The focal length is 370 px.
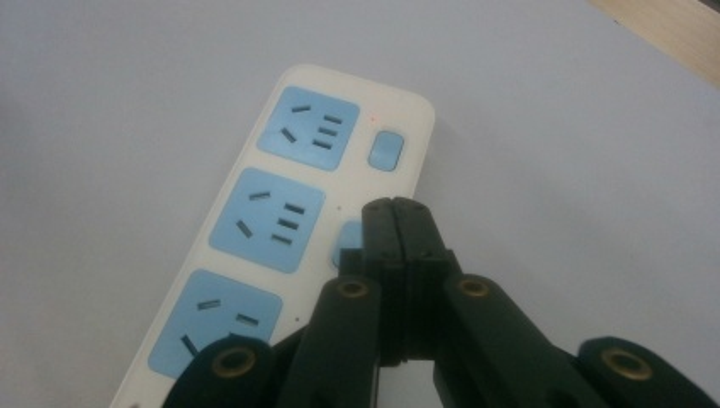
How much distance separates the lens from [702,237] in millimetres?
176

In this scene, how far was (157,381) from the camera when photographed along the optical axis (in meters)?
0.115

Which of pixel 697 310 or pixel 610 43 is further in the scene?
pixel 610 43

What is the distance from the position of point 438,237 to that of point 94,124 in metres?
0.184

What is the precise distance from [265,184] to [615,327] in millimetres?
159

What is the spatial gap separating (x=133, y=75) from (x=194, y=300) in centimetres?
13.8

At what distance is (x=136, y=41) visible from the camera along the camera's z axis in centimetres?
20.2

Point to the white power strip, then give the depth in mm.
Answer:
[264, 247], 133 mm

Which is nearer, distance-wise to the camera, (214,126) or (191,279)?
(191,279)

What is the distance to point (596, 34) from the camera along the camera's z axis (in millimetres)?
221

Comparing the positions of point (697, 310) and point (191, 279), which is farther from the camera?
point (697, 310)

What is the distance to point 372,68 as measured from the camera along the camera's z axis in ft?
0.668

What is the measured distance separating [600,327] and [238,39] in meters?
0.230

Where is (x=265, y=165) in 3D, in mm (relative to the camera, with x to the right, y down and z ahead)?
(-37, -15, 146)

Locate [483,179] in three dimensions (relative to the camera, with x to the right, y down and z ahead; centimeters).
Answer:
(6.1, -1.2, 18.1)

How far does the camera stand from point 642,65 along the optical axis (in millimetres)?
214

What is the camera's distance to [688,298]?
0.164 m

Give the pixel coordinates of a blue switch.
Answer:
(347, 240)

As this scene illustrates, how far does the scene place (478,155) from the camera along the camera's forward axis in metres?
0.186
